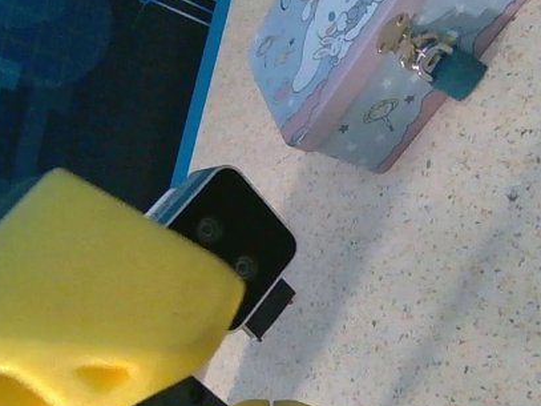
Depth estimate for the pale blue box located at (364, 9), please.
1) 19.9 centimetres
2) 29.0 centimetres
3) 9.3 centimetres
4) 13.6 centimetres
2)
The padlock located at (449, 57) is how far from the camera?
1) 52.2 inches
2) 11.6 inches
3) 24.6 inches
2)
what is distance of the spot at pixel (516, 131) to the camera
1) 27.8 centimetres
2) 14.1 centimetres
1)
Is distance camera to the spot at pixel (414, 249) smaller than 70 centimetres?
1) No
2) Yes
2)
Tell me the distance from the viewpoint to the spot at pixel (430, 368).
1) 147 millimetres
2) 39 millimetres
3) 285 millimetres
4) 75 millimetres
3)
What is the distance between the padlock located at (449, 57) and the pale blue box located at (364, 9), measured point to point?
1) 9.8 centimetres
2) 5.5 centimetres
2)
